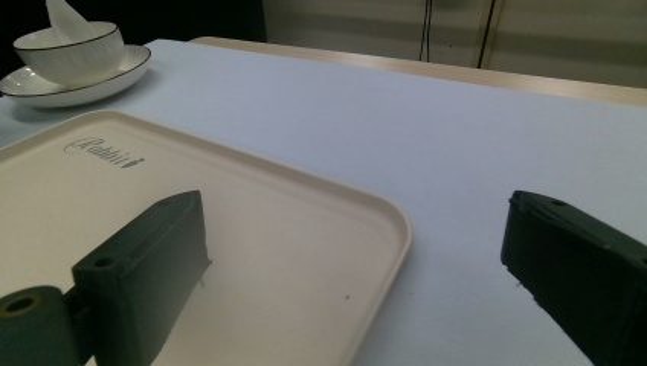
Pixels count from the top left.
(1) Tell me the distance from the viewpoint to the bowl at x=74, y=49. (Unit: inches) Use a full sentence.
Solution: From where the picture was taken, the bowl at x=74, y=49 is about 14.8in away.
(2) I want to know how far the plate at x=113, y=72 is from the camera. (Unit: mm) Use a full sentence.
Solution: Relative to the camera, the plate at x=113, y=72 sits at a depth of 432mm.
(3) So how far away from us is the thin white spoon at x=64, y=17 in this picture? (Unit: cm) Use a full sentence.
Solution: In this image, the depth of the thin white spoon at x=64, y=17 is roughly 43.4cm.
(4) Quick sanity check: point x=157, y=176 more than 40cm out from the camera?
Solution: no
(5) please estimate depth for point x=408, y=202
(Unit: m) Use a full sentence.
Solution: Point x=408, y=202 has a depth from the camera of 0.237m.
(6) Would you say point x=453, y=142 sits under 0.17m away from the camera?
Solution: no
